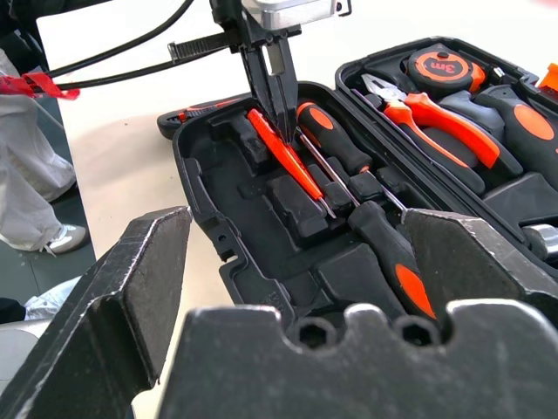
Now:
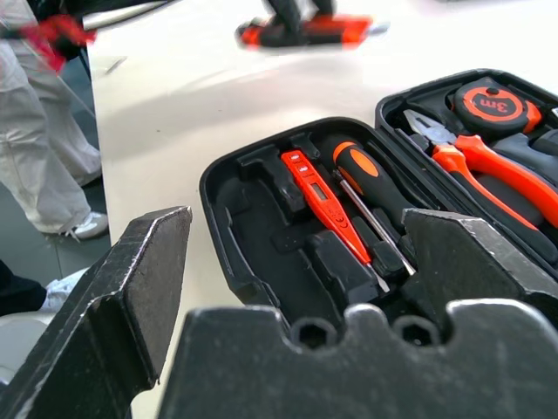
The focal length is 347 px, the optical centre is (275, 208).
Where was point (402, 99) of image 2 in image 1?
[360, 65]
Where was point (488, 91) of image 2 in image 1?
[439, 55]
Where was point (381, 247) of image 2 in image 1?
[331, 187]
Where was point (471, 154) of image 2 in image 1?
[417, 109]
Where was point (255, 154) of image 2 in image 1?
[224, 115]
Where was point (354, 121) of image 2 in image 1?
[314, 84]
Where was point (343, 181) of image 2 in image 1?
[302, 135]
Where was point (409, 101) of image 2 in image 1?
[367, 66]
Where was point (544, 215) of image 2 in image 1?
[479, 158]
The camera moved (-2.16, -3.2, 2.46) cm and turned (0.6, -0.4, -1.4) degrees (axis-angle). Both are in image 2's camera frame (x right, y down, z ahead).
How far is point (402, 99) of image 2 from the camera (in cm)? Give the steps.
Same point in image 1: (360, 65)
Lens distortion: small
Without the rotation = (360, 65) rotated by (-0.6, 0.4, 1.4) degrees = (366, 71)
Disparity in x = 366 - 402 = -36 px
Pixels from centre = 366 - 275 = 91 px
Depth = (focal length * move right - pixels from centre * move ahead) / disparity = (347 * (-2.16) - 91 * 2.46) / (-36) = (-749.52 - 223.86) / (-36) = -973.38 / (-36) = 27.0 cm
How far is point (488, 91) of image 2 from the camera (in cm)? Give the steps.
Same point in image 1: (439, 55)
Lens distortion: small
Without the rotation = (439, 55) rotated by (-0.6, 0.4, 1.4) degrees = (445, 63)
Disparity in x = 445 - 488 = -43 px
Pixels from centre = 445 - 275 = 170 px
Depth = (focal length * move right - pixels from centre * move ahead) / disparity = (347 * (-2.16) - 170 * 2.46) / (-43) = (-749.52 - 418.2) / (-43) = -1167.72 / (-43) = 27.2 cm
